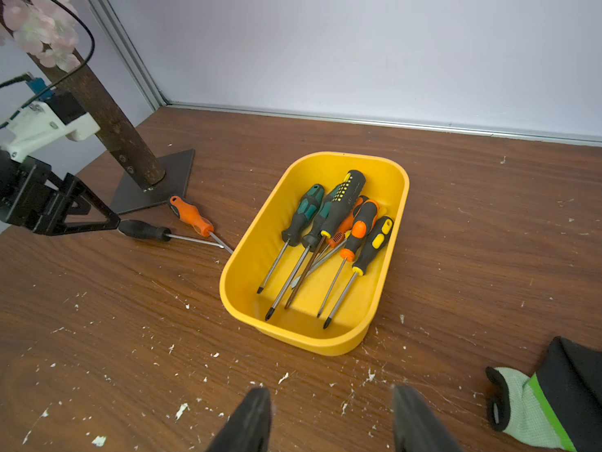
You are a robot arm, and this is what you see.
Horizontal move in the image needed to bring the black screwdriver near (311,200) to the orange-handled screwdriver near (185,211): left.
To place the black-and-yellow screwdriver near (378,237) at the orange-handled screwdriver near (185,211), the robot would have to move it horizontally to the left in the image.
